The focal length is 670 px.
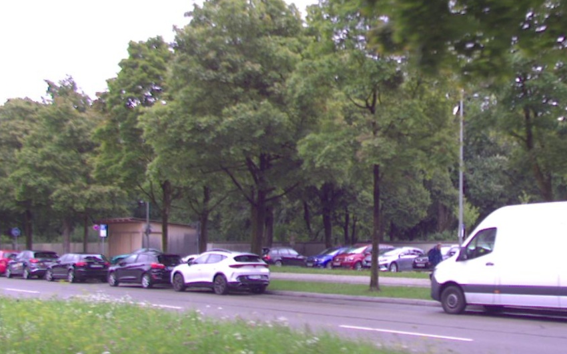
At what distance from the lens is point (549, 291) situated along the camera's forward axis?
13.5 m

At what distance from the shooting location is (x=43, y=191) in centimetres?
3721

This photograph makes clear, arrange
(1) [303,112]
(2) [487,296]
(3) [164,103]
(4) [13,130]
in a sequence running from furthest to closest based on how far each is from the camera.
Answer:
(4) [13,130], (3) [164,103], (1) [303,112], (2) [487,296]

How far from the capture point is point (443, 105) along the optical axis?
22.8 meters

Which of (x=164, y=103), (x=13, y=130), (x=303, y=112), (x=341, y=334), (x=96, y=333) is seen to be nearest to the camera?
(x=96, y=333)

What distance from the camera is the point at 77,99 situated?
210 ft

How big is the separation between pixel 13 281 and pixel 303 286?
57.0ft

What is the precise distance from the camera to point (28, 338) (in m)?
8.29

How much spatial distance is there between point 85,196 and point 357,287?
19.5 meters

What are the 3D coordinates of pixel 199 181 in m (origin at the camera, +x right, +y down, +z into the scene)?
(-3.41, 0.24, 29.09)

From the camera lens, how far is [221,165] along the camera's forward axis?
2679 cm

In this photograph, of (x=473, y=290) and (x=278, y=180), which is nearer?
(x=473, y=290)

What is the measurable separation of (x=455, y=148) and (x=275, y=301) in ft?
27.8

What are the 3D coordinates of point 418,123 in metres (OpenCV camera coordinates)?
(4.10, -1.61, 20.02)

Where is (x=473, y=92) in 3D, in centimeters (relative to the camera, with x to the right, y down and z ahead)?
(177, -78, 608)

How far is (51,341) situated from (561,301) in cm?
996

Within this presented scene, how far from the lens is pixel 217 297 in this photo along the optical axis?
23284mm

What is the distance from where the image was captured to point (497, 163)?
6379cm

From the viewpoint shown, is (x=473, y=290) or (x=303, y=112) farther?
(x=303, y=112)

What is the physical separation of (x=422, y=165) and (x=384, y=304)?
4.34 metres

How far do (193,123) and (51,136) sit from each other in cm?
1732

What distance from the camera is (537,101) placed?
16053 mm

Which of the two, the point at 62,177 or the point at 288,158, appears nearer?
the point at 288,158
